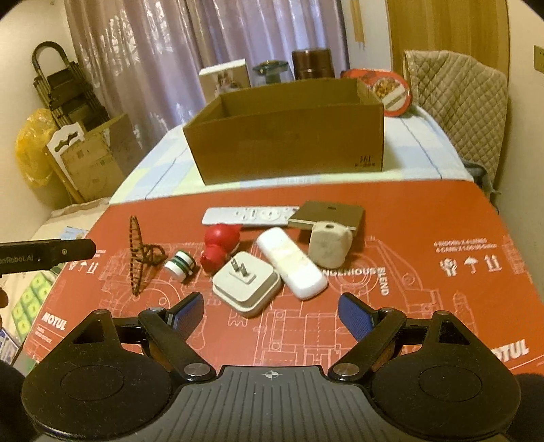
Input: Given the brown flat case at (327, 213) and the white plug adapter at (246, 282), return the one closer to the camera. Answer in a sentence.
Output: Between the brown flat case at (327, 213) and the white plug adapter at (246, 282), the one that comes first in depth is the white plug adapter.
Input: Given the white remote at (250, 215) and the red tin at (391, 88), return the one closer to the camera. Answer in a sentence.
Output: Between the white remote at (250, 215) and the red tin at (391, 88), the one that comes first in depth is the white remote.
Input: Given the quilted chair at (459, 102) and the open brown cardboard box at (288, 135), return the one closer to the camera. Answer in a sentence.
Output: Between the quilted chair at (459, 102) and the open brown cardboard box at (288, 135), the one that comes first in depth is the open brown cardboard box.
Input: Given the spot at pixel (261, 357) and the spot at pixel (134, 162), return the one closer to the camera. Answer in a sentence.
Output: Between the spot at pixel (261, 357) and the spot at pixel (134, 162), the one that comes first in depth is the spot at pixel (261, 357).
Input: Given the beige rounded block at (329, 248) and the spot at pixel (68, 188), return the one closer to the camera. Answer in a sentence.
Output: Between the beige rounded block at (329, 248) and the spot at pixel (68, 188), the one that comes first in depth is the beige rounded block at (329, 248).
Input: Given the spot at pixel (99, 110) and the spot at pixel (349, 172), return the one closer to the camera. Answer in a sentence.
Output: Between the spot at pixel (99, 110) and the spot at pixel (349, 172), the one that comes first in depth is the spot at pixel (349, 172).
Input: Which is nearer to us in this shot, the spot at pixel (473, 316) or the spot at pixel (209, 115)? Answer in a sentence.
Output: Looking at the spot at pixel (473, 316) and the spot at pixel (209, 115), what sits nearer the lens is the spot at pixel (473, 316).
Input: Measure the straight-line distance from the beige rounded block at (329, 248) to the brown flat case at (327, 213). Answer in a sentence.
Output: distance from the beige rounded block at (329, 248) to the brown flat case at (327, 213) is roughly 7.0cm
